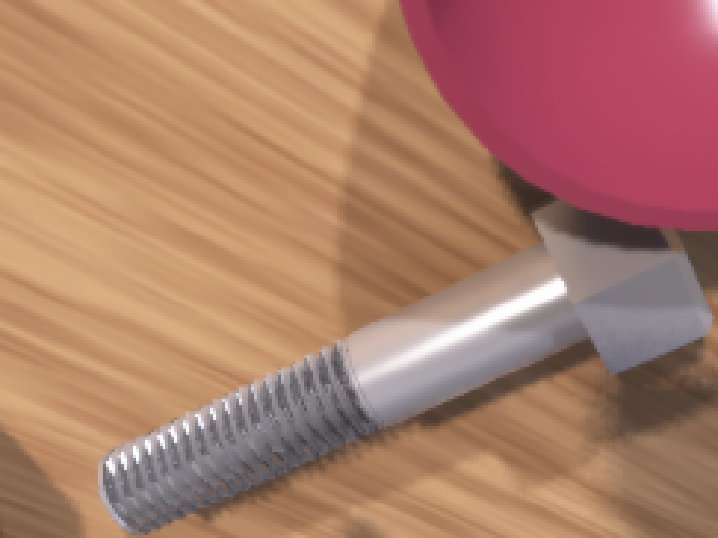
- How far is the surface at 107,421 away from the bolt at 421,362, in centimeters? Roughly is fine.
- 8 cm
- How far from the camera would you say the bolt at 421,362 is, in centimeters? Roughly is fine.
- 17 cm
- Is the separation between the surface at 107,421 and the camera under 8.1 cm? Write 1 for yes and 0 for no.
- 0
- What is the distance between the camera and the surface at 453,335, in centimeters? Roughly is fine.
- 16 cm
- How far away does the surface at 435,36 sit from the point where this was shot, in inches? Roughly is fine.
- 5 in
